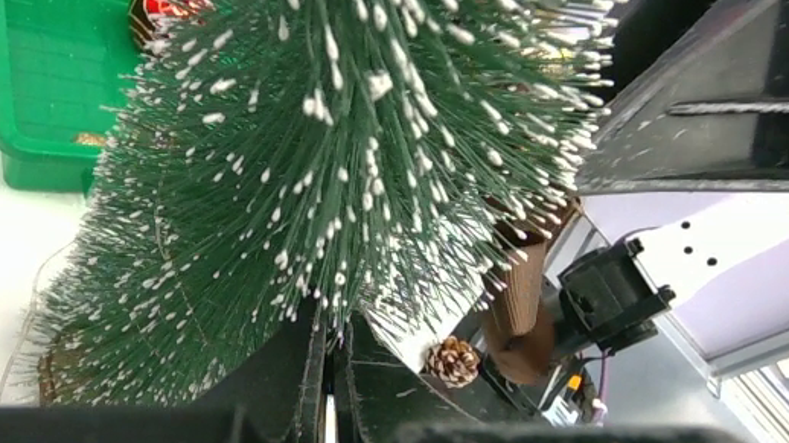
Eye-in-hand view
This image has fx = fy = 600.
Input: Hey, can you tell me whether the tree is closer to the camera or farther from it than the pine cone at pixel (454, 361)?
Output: closer
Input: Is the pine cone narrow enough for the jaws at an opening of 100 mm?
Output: yes
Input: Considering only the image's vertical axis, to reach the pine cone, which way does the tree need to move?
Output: down
